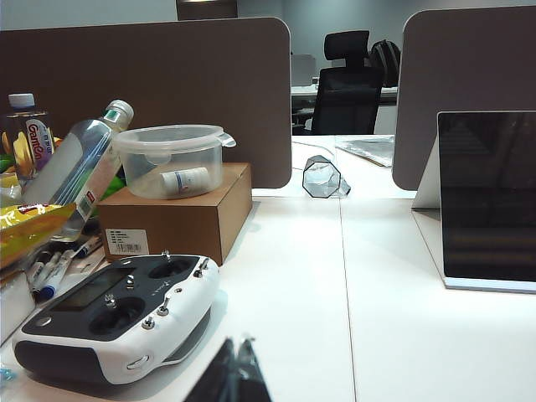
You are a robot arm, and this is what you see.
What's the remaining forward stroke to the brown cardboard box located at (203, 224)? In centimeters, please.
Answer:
38 centimeters
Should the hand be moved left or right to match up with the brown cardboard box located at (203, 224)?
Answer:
left
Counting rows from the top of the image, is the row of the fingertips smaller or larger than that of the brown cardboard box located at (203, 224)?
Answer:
larger
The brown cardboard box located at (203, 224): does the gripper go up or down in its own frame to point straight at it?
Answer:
down
